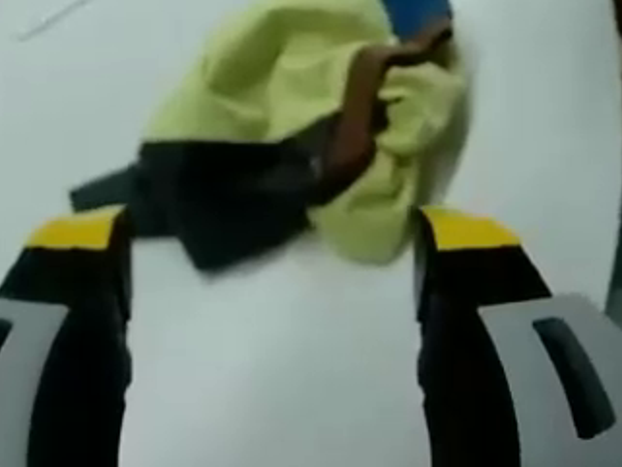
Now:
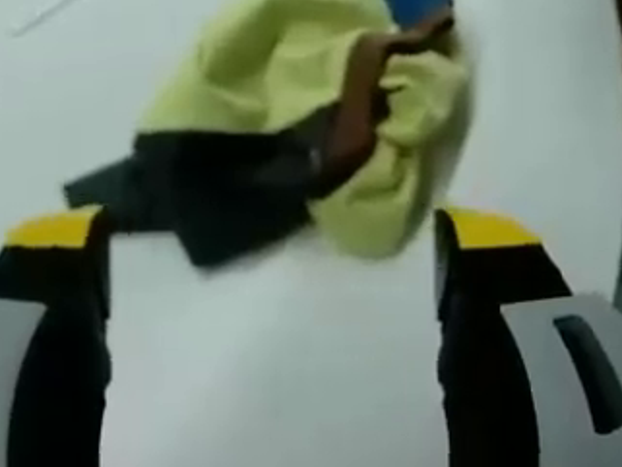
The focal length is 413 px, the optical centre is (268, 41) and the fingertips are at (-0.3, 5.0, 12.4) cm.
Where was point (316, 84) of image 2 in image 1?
[318, 94]
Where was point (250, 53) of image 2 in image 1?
[253, 64]
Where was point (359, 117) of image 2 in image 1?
[359, 126]
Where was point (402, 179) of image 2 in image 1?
[400, 187]
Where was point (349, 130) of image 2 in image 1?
[349, 140]
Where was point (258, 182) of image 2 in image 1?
[261, 189]
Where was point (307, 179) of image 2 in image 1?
[307, 186]
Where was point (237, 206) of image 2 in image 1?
[238, 214]
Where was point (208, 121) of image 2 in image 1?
[211, 130]
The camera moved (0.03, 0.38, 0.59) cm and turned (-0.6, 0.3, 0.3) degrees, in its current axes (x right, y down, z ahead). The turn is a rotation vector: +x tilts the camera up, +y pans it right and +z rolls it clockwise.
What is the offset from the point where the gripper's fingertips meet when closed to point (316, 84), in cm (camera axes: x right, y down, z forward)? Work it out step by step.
Match in image 1: (318, 94)
Lens distortion: small
With the camera's turn undone = (318, 94) rotated by (0.6, -0.3, -0.3) degrees = (316, 89)
Disparity in y = 89 - 84 = 5 px, too small to triangulate
Depth ≈ 21.1 cm
Right of the camera = (x - centre x) · depth / focal length = (316 - 268) · 21.1 / 413 = 2.5 cm
Down from the camera = (y - centre y) · depth / focal length = (84 - 41) · 21.1 / 413 = 2.2 cm
From the fingertips = (right, down, depth) - fingertips = (2.5, 2.2, 21.1) - (-0.3, 5.0, 12.4) = (2.8, -2.8, 8.7) cm
If I closed now, would that point be between the fingertips? no
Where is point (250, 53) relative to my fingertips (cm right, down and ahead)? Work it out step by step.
Match in image 1: (253, 64)
Lens distortion: small
With the camera's turn undone = (253, 64) rotated by (0.6, -0.3, -0.3) degrees = (251, 60)
Disparity in y = 60 - 53 = 7 px, too small to triangulate
Depth ≈ 21.7 cm
Right of the camera = (x - centre x) · depth / focal length = (250 - 268) · 21.7 / 413 = -0.9 cm
Down from the camera = (y - centre y) · depth / focal length = (53 - 41) · 21.7 / 413 = 0.6 cm
From the fingertips = (right, down, depth) - fingertips = (-0.9, 0.6, 21.7) - (-0.3, 5.0, 12.4) = (-0.6, -4.4, 9.3) cm
If I closed now, would that point be between the fingertips? no
